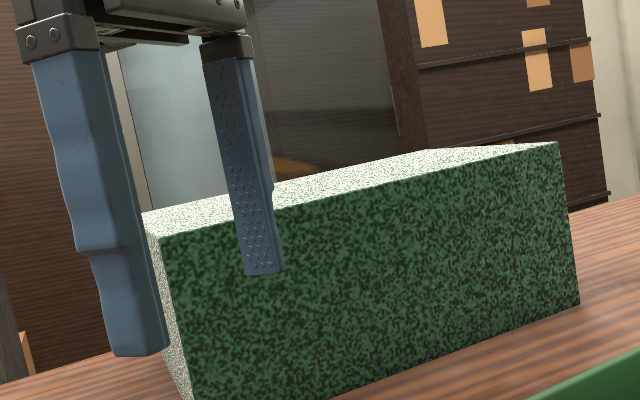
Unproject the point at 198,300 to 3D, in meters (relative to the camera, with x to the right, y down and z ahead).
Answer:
(-0.100, 0.082, 0.492)

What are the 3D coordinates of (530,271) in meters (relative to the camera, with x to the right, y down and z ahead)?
(0.219, 0.074, 0.622)

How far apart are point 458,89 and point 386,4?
456 mm

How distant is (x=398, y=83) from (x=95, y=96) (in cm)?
239.4

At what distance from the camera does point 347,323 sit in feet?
1.79

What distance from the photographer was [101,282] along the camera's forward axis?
194mm

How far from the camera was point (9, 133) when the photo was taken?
2628mm

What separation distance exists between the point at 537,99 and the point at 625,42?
2.00 m

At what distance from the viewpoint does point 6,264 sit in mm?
2646

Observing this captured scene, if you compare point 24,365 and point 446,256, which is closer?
point 446,256

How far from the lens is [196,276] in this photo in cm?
49.0

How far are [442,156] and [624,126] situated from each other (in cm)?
399.7

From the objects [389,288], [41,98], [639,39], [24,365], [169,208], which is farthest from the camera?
[639,39]

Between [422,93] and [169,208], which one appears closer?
[169,208]

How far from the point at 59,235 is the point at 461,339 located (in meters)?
2.51

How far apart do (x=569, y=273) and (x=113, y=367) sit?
545mm

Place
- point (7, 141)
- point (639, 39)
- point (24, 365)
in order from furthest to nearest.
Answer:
1. point (639, 39)
2. point (7, 141)
3. point (24, 365)

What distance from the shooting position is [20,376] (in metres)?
1.88

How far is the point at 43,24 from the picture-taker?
7.01 inches

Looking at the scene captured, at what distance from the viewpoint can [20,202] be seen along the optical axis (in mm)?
2656

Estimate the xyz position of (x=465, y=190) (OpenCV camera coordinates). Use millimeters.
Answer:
(143, -9, 587)

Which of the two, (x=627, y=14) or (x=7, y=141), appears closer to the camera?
(x=7, y=141)

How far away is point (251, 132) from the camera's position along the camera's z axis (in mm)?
271
